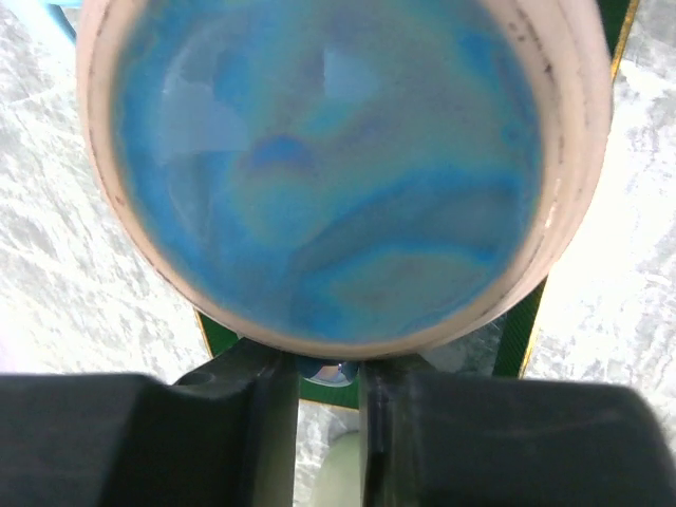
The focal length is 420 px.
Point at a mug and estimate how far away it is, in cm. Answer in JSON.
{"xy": [355, 176], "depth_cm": 8.1}
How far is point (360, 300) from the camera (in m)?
0.091
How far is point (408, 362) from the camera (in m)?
0.088
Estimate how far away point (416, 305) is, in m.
0.091
